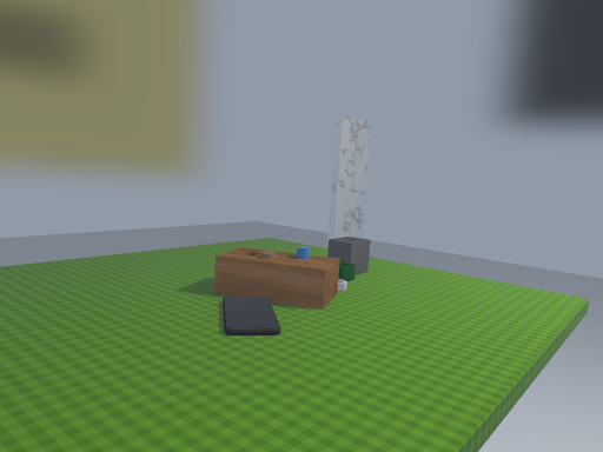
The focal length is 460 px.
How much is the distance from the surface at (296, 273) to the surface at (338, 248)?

25.4 centimetres

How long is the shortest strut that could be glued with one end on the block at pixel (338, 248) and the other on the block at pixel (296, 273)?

14.1 centimetres

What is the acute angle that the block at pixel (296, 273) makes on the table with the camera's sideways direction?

17 degrees

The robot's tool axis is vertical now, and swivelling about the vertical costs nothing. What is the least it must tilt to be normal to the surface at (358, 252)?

90 degrees

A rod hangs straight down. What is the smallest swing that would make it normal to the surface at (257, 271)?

90 degrees

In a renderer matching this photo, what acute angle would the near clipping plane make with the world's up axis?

7 degrees

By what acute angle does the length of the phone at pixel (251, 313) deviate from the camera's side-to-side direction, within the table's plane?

79 degrees

